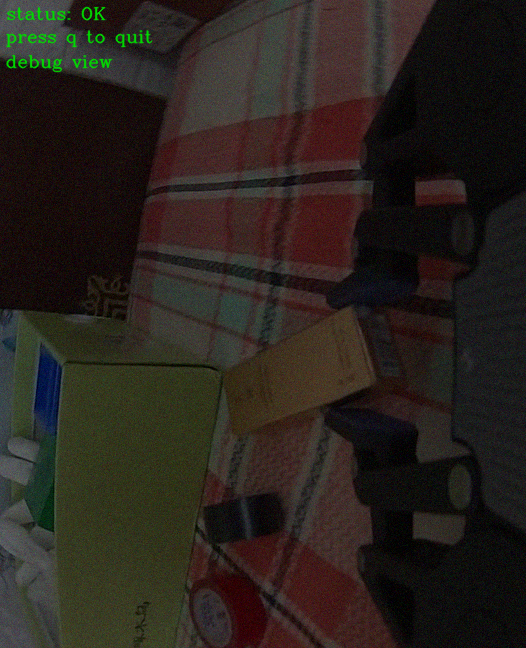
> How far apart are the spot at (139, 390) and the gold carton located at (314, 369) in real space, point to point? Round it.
It comes to 4 in.
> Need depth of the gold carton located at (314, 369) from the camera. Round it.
Estimated at 6 in.
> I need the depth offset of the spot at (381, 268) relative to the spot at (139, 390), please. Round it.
Depth difference is -4 in.
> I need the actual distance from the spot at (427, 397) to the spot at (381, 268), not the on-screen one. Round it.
Looks like 3 in.
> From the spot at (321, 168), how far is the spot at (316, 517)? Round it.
Straight line: 6 in.
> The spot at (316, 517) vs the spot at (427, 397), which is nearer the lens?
Closer: the spot at (427, 397)
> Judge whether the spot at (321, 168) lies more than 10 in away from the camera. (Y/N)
N
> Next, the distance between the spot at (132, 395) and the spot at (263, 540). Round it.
Roughly 4 in.
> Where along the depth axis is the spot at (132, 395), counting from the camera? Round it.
The depth is 8 in.
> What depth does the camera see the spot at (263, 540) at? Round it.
Looks like 8 in.
